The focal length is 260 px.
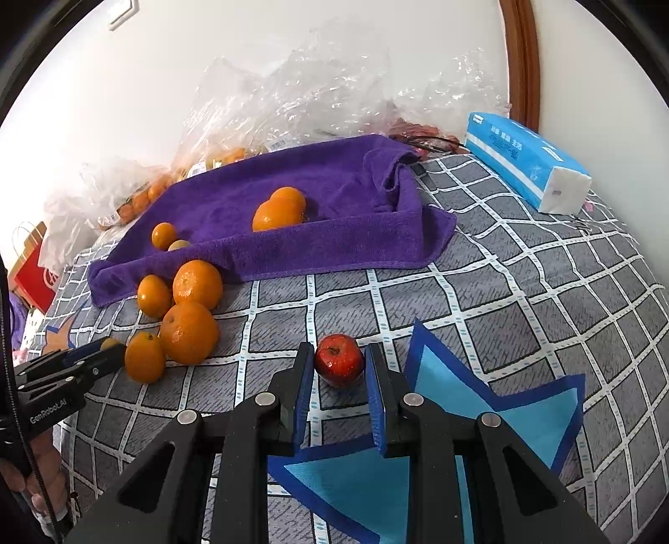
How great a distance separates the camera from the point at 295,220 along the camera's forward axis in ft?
0.592

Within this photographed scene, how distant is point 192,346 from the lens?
0.134 metres

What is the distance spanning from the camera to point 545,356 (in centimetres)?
10.1

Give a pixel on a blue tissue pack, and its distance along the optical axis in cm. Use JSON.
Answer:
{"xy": [527, 161], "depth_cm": 18.0}

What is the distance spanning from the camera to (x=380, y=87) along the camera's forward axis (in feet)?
0.839

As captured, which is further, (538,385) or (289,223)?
(289,223)

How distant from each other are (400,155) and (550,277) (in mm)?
164

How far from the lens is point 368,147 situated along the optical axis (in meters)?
0.289

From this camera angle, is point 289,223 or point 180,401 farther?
point 289,223

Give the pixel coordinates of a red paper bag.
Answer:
[36, 268]

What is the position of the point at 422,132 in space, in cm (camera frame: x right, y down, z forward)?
(12.1, -22.1, 31.3)

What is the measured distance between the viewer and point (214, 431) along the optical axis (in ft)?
0.201

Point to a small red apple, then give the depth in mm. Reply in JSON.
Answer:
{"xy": [339, 364], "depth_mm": 104}

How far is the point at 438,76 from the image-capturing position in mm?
336

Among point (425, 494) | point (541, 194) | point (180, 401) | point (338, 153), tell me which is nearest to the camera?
point (425, 494)

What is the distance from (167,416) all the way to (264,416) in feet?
0.342

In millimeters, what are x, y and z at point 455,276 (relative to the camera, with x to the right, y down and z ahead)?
(75, -5, 154)

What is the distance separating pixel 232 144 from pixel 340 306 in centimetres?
37.6

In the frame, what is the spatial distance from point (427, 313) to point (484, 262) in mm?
60

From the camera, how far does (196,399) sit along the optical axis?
126mm
